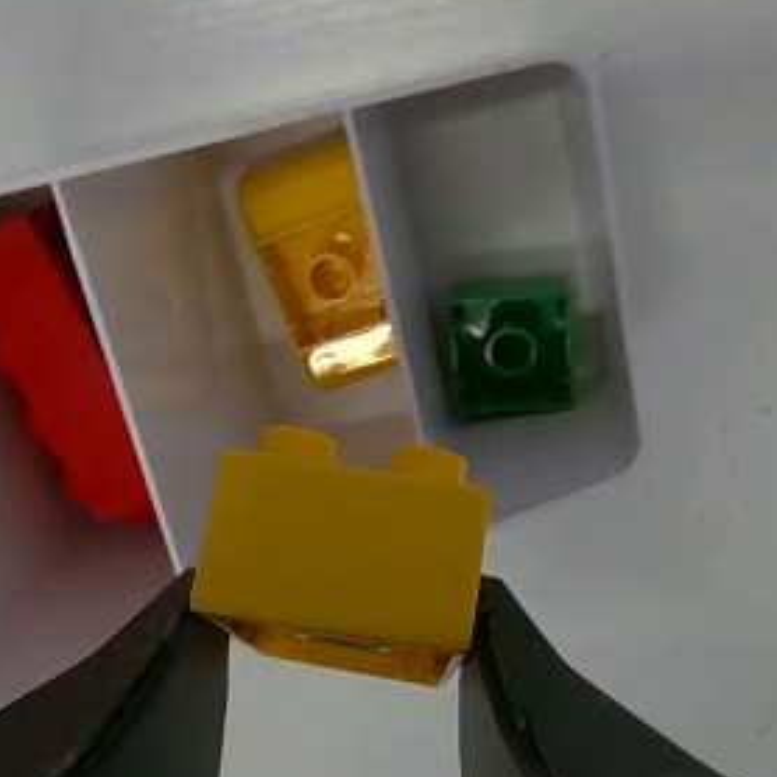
Prompt: to bring the small green brick seen at <512, 356> to the small yellow plastic brick seen at <331, 565>, closer to camera or farther from camera?
Response: closer

Prompt: is the small yellow plastic brick seen at <331, 565> down or up from the small green brick seen at <512, 356> in the photo? one word answer
Response: down

Prompt: Is the small green brick seen at <512, 356> too wide to fit between gripper fingers that open to 0.7in? Return a boolean.
Response: true

Prompt: left or right: which way does the small green brick seen at <512, 356> go to reach the small yellow plastic brick seen at <331, 565>?
Response: left

